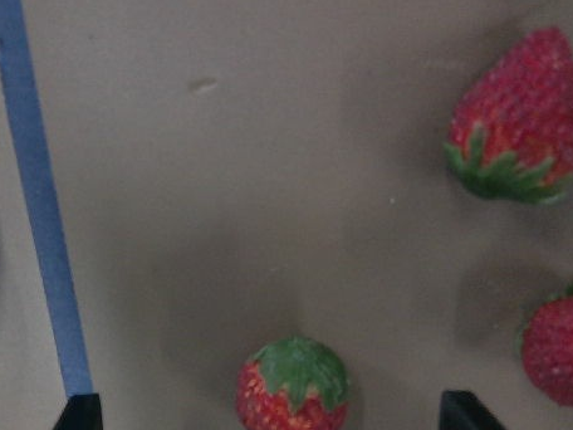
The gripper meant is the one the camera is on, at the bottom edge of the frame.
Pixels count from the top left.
the small red strawberry at (528,125) left-right offset from the jaws (inches; positive means right) = +2.0
